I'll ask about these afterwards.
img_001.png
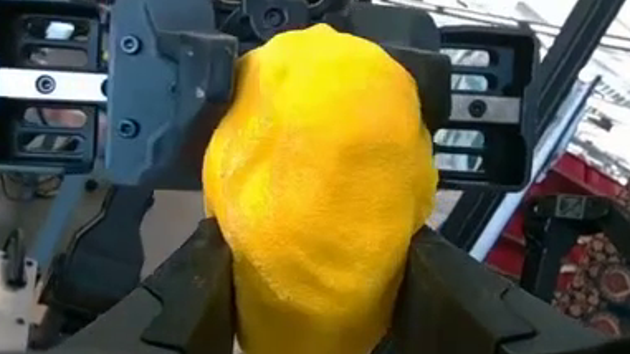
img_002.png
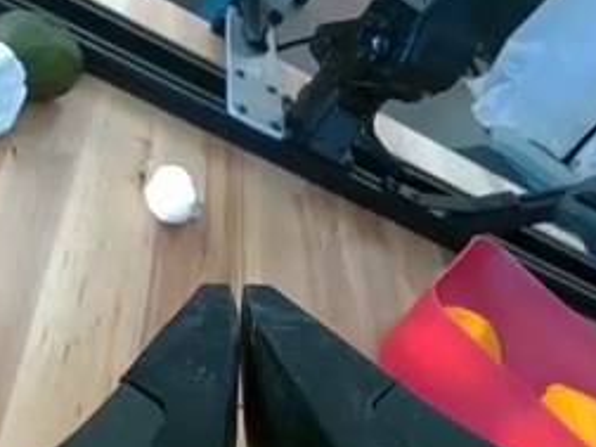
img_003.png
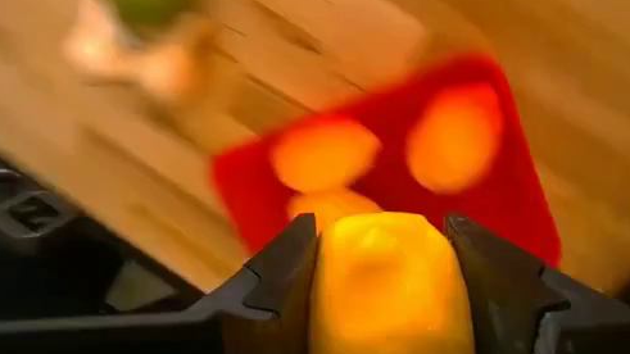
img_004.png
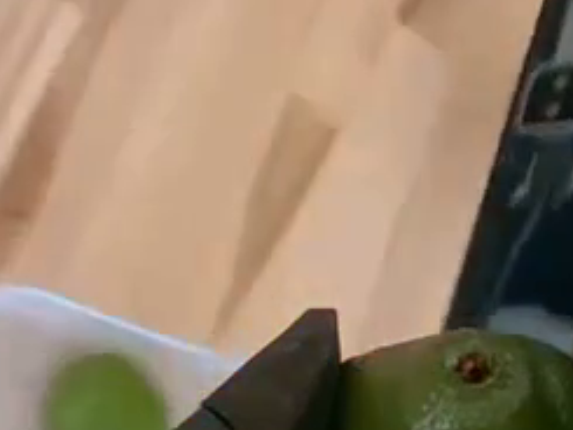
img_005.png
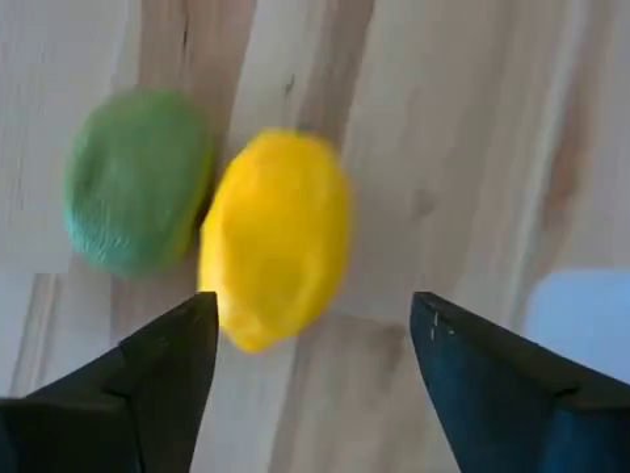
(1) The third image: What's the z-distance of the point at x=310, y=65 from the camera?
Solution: 28.5 cm
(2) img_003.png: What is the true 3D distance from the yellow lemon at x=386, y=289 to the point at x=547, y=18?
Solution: 21.5 cm
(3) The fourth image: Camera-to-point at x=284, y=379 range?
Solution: 8.0 cm
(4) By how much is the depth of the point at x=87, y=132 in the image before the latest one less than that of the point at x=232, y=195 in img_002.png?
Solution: 23.4 cm
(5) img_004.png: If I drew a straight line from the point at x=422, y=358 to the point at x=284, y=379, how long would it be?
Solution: 1.8 cm
